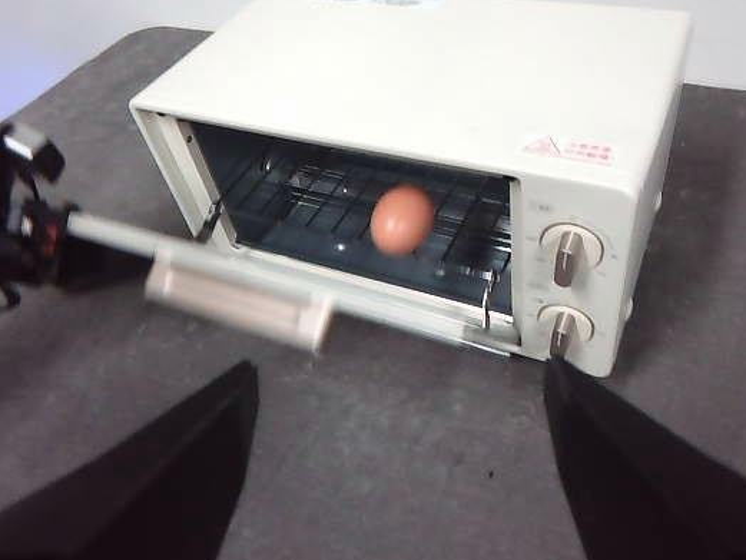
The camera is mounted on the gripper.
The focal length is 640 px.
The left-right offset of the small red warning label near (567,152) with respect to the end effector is 0.095 m to the right.
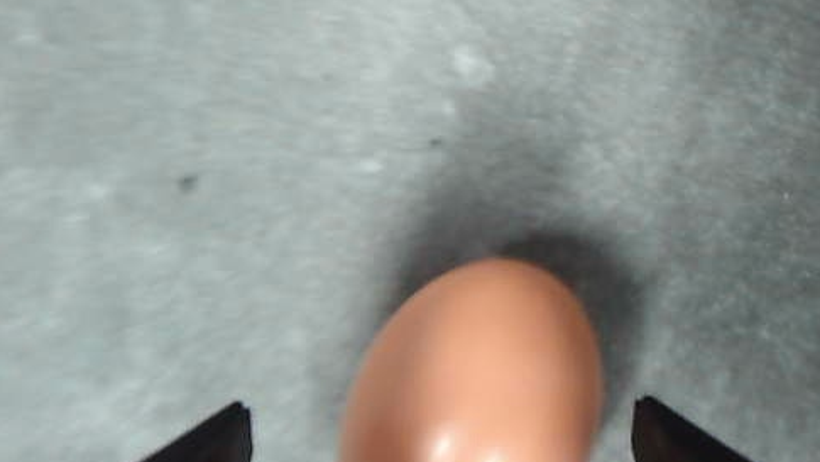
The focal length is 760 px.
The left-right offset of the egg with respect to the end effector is 0.004 m to the right.
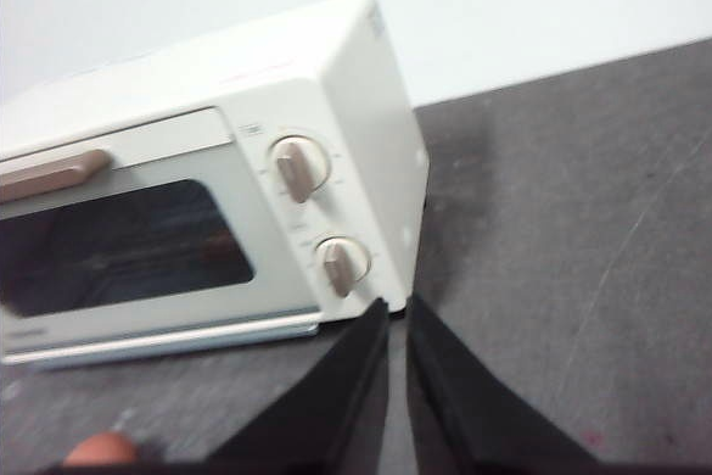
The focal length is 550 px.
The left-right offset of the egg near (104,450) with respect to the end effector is 0.176 m to the left.
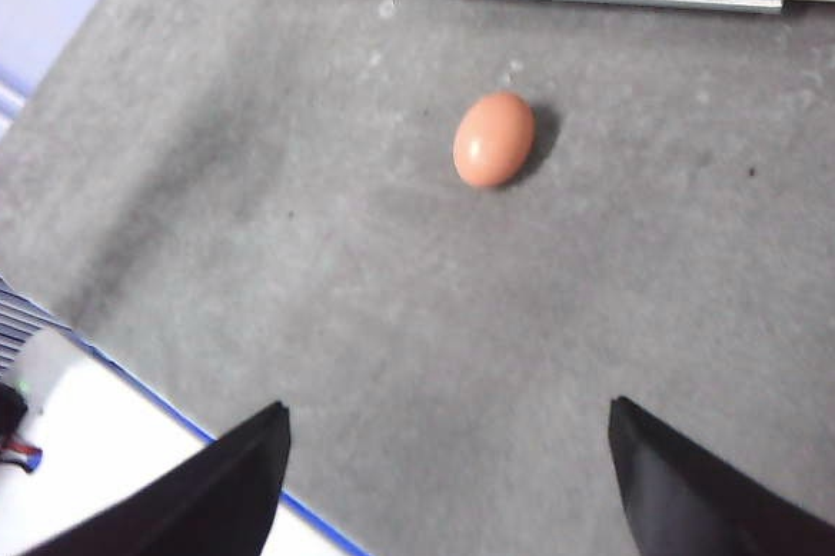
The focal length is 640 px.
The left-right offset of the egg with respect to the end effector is 0.025 m to the right.
